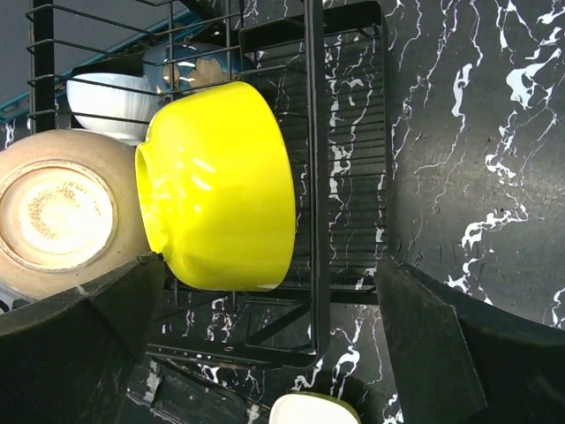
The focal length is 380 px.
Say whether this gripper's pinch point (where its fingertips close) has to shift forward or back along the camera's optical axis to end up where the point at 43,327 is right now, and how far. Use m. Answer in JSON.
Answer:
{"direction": "back", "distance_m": 0.071}

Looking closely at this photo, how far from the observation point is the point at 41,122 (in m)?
0.253

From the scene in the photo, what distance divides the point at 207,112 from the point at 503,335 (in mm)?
143

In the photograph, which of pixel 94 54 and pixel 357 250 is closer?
pixel 357 250

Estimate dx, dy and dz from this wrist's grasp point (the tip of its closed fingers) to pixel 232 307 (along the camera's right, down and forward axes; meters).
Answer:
(-0.057, 0.102, 0.334)

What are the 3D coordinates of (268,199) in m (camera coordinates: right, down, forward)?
(-0.006, -0.005, 0.163)

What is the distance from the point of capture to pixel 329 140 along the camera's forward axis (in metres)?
0.437

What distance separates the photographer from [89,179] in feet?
0.679

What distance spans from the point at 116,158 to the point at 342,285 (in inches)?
11.33

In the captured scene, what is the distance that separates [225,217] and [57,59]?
0.553m

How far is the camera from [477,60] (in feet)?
1.228

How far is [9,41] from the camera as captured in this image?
0.609m

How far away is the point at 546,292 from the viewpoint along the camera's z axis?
34.8 centimetres

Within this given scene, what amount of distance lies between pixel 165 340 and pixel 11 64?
610 mm

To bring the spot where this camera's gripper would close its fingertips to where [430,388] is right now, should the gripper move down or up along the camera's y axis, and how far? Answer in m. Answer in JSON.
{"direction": "down", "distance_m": 0.025}

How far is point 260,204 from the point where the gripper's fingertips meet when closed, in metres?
0.027

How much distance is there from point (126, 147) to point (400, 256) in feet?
0.954

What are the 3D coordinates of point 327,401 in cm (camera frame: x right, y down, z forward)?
(4.5, 19.2, 38.4)

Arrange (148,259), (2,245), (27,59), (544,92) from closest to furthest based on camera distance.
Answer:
(148,259), (2,245), (544,92), (27,59)

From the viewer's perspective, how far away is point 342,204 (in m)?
0.430

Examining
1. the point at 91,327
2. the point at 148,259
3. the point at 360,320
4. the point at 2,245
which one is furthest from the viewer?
the point at 360,320

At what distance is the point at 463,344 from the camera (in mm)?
76

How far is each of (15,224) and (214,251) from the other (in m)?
0.113

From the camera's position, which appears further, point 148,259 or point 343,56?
point 343,56

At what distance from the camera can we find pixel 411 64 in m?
0.400

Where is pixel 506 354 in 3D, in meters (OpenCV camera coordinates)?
(0.037, 0.023, 0.061)

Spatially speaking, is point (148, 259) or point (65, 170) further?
point (65, 170)
